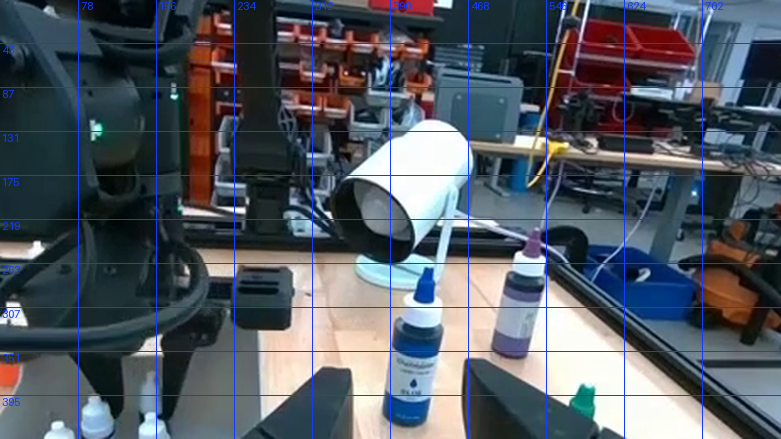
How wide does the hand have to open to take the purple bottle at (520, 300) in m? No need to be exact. 0.03
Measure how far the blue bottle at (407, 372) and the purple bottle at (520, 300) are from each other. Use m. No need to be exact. 0.15
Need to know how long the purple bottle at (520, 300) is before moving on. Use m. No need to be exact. 0.11
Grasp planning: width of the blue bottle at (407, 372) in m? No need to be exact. 0.03
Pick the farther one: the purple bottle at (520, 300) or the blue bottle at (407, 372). purple bottle
